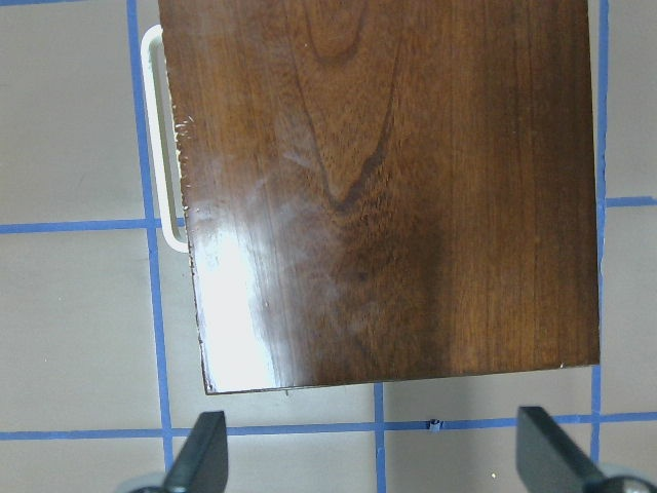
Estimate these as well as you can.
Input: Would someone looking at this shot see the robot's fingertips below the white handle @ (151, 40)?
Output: yes
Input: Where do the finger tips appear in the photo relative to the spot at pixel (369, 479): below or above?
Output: above
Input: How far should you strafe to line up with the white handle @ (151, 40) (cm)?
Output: left: 14.4
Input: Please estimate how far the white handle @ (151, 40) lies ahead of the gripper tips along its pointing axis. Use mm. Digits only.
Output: 204
